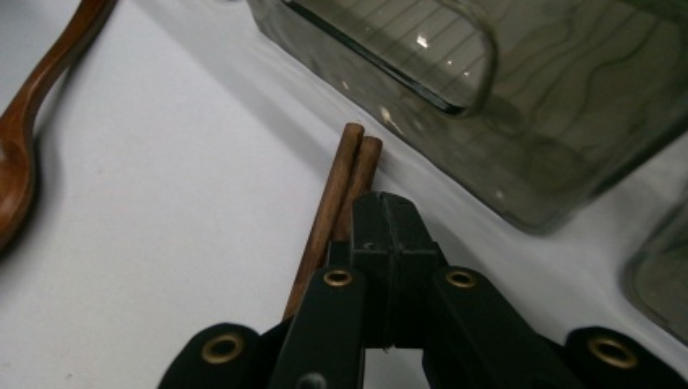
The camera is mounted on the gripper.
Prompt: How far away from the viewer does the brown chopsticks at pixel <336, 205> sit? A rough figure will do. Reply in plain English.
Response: The brown chopsticks at pixel <336, 205> sits about 96 mm away.

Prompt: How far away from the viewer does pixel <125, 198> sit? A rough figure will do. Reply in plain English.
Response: Pixel <125, 198> sits about 131 mm away.

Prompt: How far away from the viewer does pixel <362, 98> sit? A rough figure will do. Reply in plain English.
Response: Pixel <362, 98> sits about 126 mm away.

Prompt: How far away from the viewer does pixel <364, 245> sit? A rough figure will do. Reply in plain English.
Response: Pixel <364, 245> sits about 72 mm away.

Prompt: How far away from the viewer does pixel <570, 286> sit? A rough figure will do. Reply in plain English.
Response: Pixel <570, 286> sits about 100 mm away.

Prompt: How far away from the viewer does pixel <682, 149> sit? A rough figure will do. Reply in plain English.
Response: Pixel <682, 149> sits about 113 mm away.

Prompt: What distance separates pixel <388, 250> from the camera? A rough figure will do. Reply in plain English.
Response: Roughly 70 mm.

